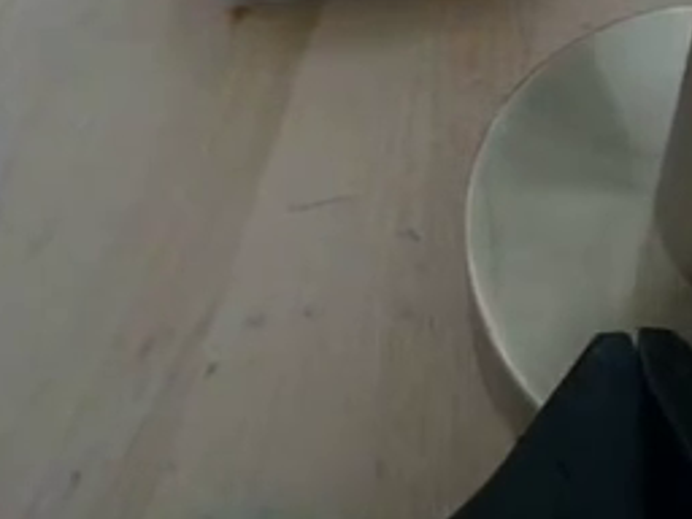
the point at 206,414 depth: 0.136 m.
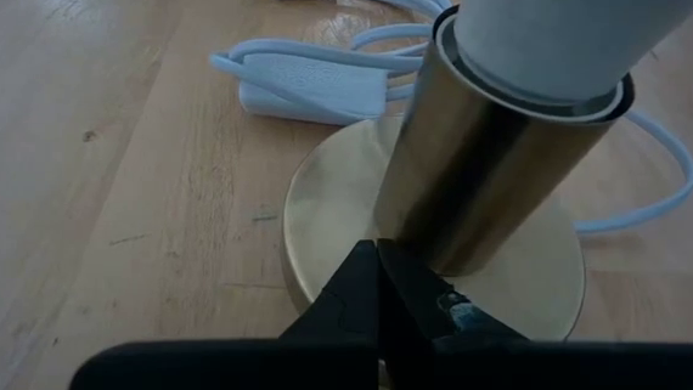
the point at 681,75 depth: 0.231 m.
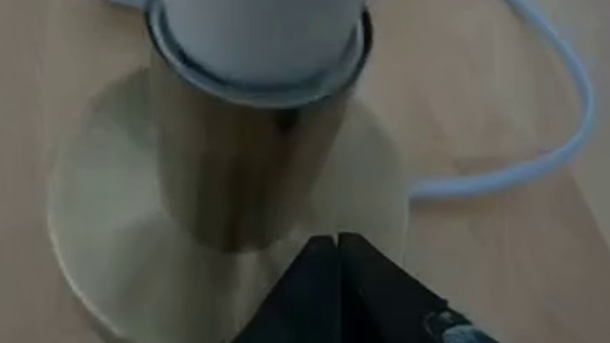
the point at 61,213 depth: 0.152 m.
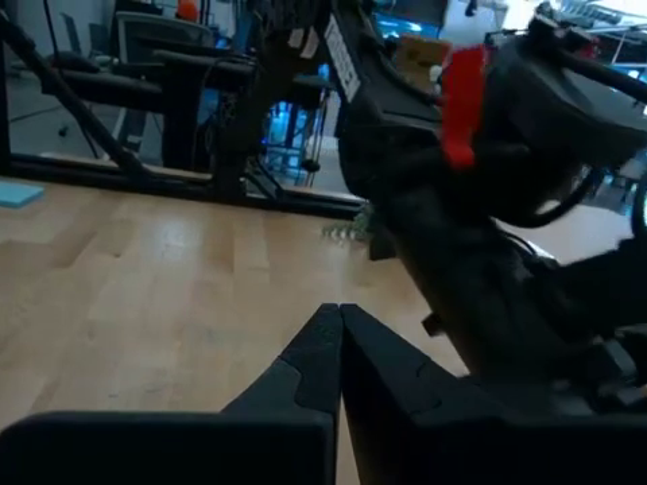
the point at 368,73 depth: 0.316 m.
